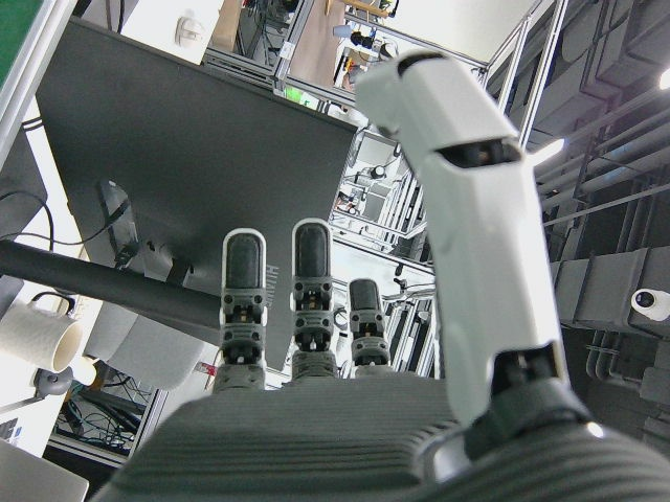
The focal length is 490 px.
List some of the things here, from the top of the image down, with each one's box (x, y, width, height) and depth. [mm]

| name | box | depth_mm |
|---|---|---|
| black computer monitor | [38, 20, 317, 347] | 468 |
| black computer monitor | [0, 131, 47, 187] | 629 |
| white mug | [0, 292, 83, 81] | 712 |

